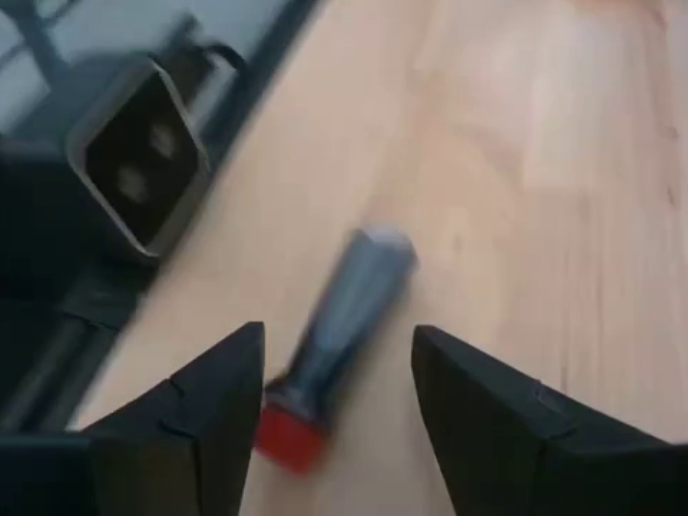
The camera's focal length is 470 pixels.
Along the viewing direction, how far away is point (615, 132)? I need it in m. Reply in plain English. Somewhere near 0.169 m.
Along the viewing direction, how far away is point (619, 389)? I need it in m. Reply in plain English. Somewhere near 0.118 m.
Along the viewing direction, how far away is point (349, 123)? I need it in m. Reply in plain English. Somewhere near 0.181 m.
